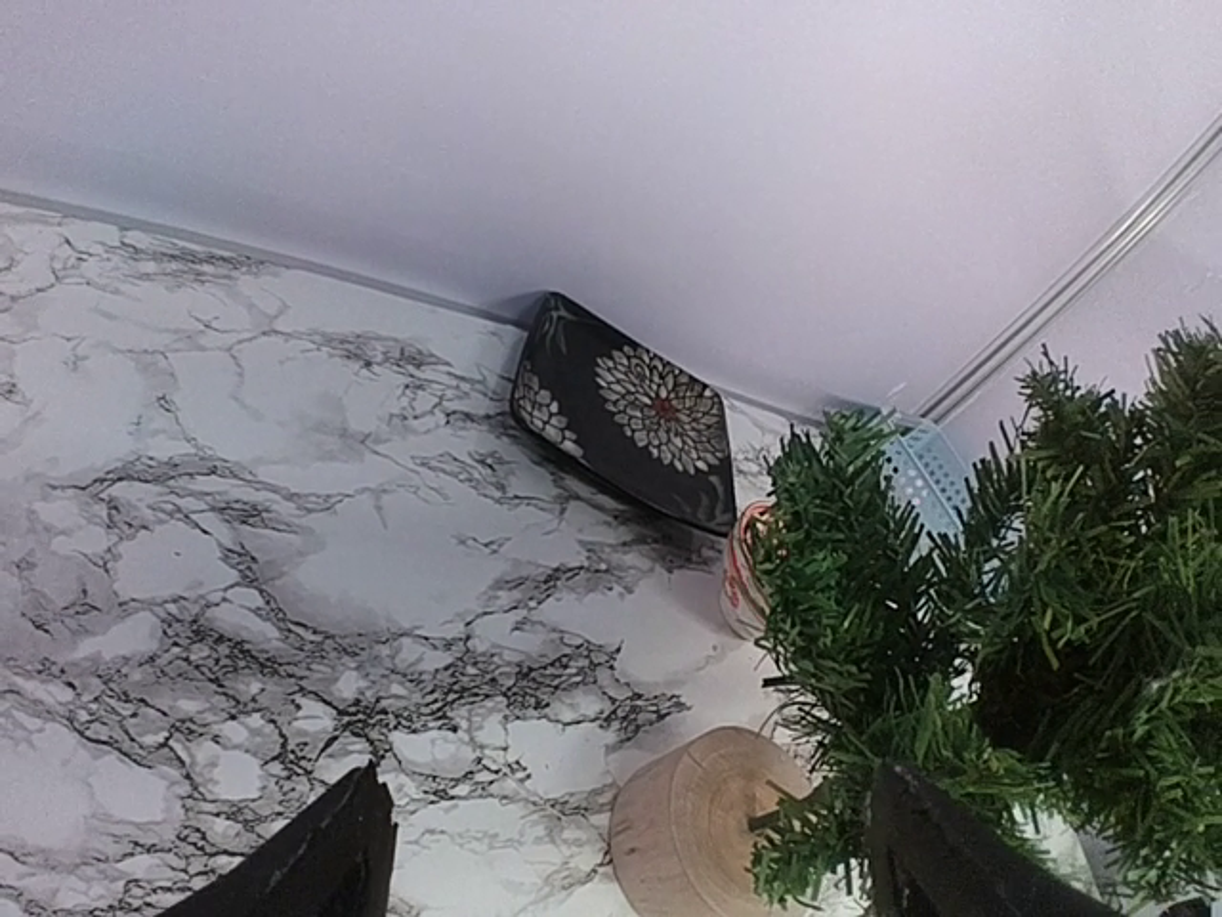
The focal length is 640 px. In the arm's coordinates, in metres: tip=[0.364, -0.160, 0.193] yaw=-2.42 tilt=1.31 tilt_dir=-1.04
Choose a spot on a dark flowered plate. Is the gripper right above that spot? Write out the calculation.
Dark flowered plate: at (631, 411)
Spot straight below the gripper: (350, 898)
Gap right in the picture ≈ 0.129 m
Gap up in the picture ≈ 0.382 m
Picture right, in the arm's axes = (cos(yaw), sin(yaw)) = (cos(-2.42), sin(-2.42)) = (-0.751, -0.661)
Picture up, in the arm's axes = (-sin(yaw), cos(yaw)) = (0.661, -0.751)
Move = gap right × picture right + gap up × picture up = 0.129 × (-0.751, -0.661) + 0.382 × (0.661, -0.751) = (0.156, -0.372) m
Target = tip + move = (0.364, -0.160) + (0.156, -0.372) = (0.520, -0.532) m
Distance to move = √(0.156² + (-0.372)²) = 0.403 m
Lined up (within 0.02 m)? 0.403 ≥ 0.02, so no
